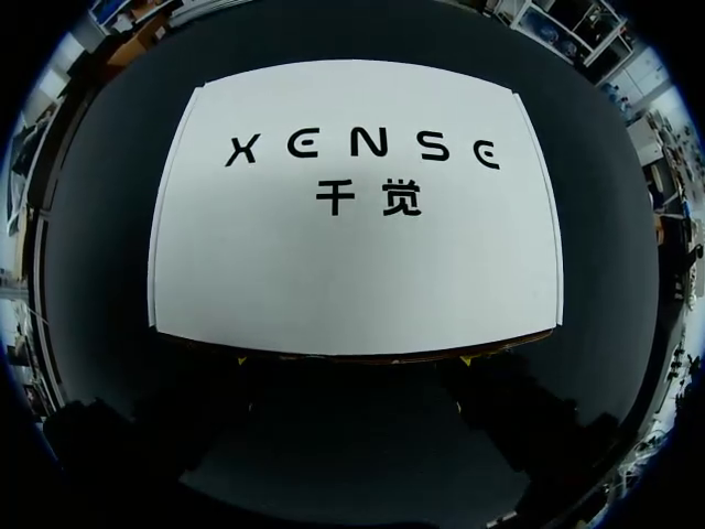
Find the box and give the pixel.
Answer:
[353, 276]

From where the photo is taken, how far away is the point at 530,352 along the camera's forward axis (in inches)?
4.50
